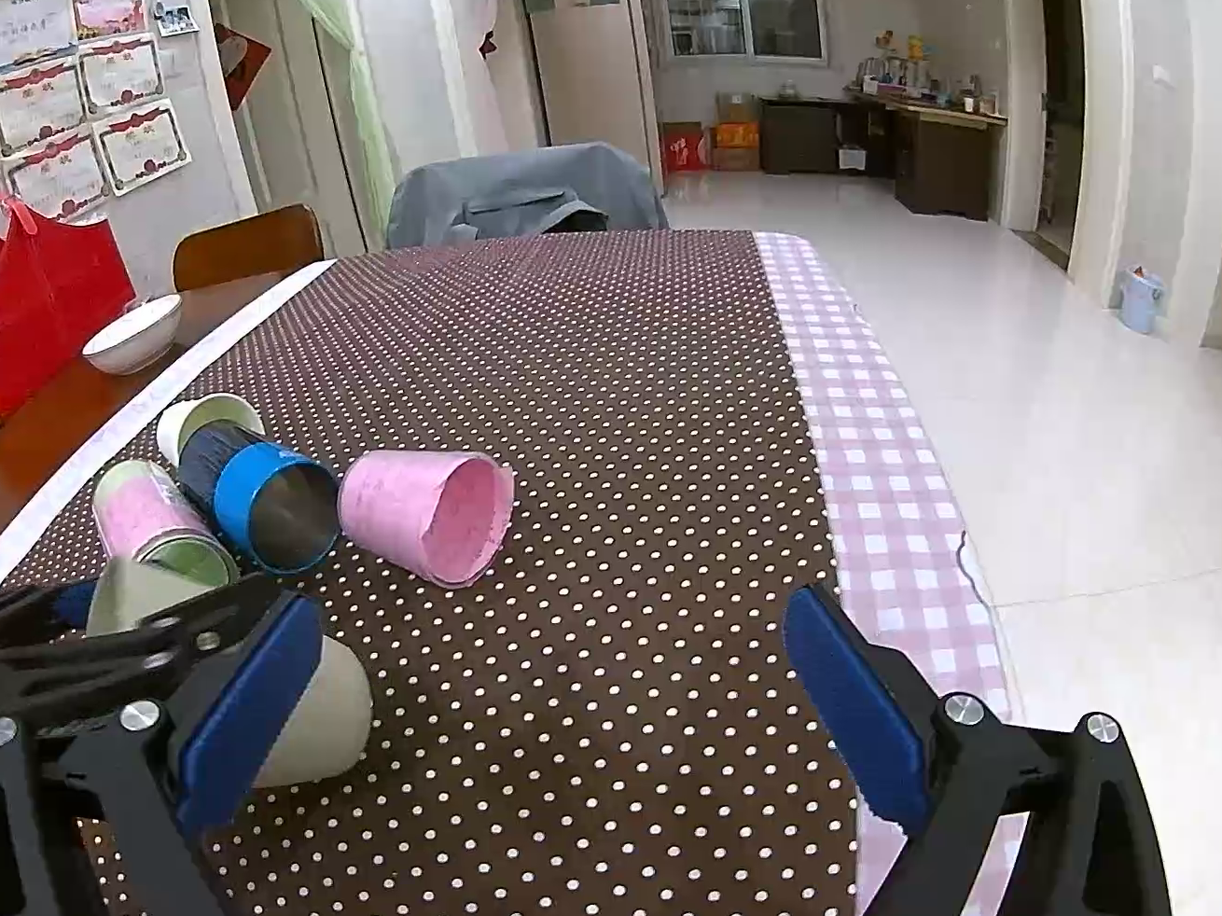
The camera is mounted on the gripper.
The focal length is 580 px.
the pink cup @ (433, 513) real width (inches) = 2.4
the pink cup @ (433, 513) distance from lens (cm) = 25.8
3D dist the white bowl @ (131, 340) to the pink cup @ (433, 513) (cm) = 63.2
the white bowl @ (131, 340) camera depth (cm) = 60.8
